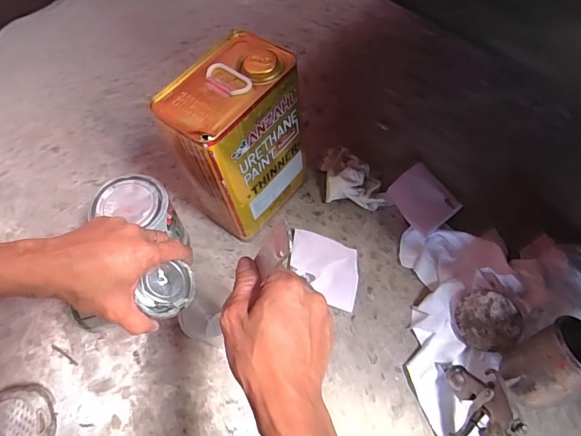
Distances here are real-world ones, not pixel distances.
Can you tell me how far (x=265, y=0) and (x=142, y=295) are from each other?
785 mm

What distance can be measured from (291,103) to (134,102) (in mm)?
425

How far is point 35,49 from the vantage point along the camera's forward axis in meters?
0.892

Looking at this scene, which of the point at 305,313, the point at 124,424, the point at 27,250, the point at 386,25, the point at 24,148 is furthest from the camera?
the point at 386,25

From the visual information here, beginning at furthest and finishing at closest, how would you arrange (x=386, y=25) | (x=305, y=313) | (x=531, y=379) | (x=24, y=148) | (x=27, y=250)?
(x=386, y=25)
(x=24, y=148)
(x=531, y=379)
(x=27, y=250)
(x=305, y=313)

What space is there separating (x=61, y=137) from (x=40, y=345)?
38.4 centimetres

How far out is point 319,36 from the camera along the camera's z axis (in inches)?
34.07

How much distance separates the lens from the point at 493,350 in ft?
1.700

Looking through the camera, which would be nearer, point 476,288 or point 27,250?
point 27,250

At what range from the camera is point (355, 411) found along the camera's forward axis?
53.2 cm

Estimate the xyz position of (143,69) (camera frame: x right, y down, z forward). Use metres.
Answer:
(-0.304, -0.308, 0.841)

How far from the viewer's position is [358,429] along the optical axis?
0.527m

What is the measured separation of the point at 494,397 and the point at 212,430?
0.348m

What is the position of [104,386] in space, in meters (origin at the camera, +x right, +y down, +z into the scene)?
(-0.259, 0.234, 0.565)

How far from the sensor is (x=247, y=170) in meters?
0.524

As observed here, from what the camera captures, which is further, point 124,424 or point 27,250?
point 124,424

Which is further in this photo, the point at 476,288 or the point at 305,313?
the point at 476,288

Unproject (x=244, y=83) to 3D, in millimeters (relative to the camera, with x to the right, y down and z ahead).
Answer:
(-54, -157, 475)

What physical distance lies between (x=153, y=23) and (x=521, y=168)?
797 mm

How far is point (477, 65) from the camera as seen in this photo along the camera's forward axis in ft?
2.570

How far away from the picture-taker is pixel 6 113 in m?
0.797

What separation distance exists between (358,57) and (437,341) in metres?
0.567

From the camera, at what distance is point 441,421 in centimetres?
51.9
